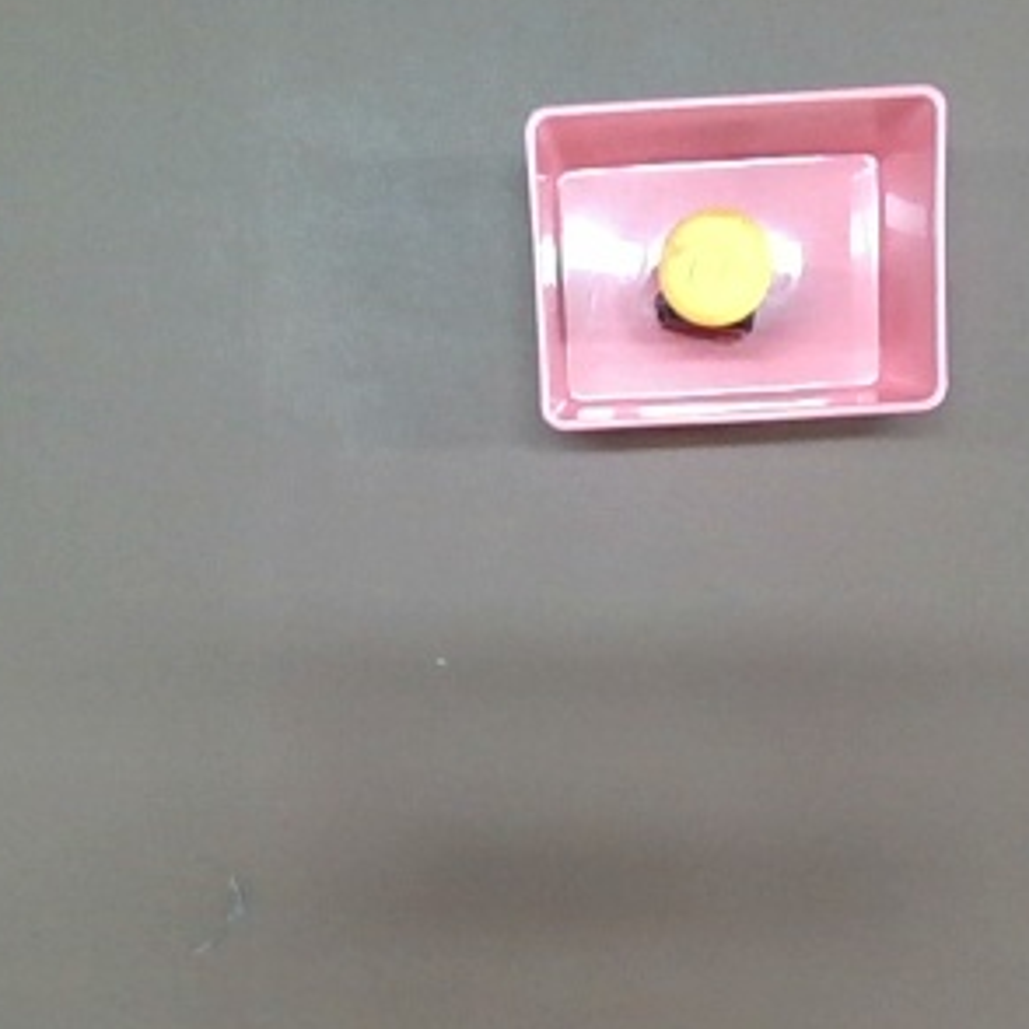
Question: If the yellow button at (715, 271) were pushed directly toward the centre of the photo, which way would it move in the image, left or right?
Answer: left

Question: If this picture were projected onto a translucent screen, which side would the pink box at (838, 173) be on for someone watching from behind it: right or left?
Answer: left

